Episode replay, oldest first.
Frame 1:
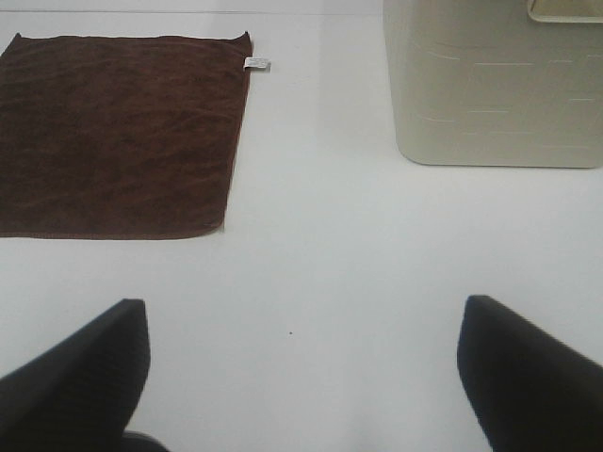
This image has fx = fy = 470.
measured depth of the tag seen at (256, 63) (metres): 0.594
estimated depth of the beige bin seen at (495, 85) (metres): 0.401
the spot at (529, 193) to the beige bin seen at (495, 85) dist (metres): 0.126
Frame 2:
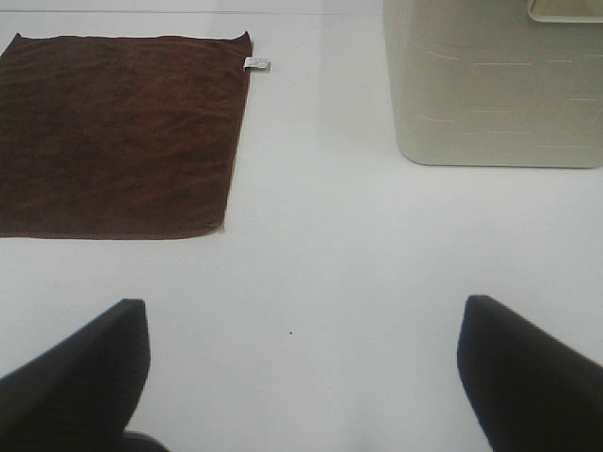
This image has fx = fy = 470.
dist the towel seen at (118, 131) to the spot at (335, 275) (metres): 0.290
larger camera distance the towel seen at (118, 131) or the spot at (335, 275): towel seen at (118, 131)
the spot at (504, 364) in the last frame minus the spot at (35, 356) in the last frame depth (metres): -0.268
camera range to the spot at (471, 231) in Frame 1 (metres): 0.437
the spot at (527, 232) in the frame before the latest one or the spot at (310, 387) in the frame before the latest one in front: spot at (310, 387) in the frame before the latest one
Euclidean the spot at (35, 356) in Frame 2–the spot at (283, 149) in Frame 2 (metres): 0.292
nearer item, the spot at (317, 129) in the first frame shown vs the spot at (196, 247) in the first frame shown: spot at (196, 247) in the first frame shown
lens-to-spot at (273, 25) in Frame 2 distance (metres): 0.652
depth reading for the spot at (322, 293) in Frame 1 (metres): 0.398
